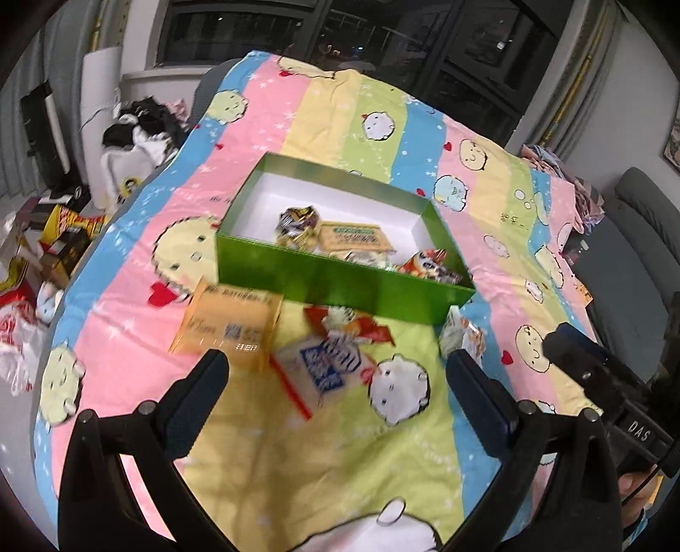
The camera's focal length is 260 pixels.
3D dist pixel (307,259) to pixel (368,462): 18.3 centimeters.
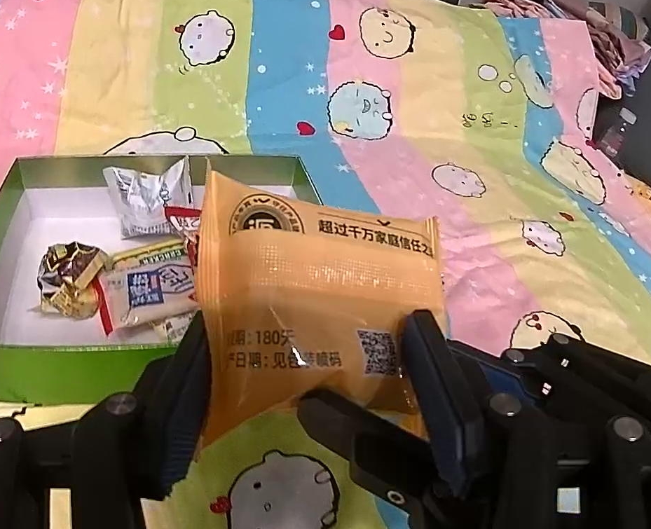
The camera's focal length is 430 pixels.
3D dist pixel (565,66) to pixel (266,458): 85.6 centimeters.
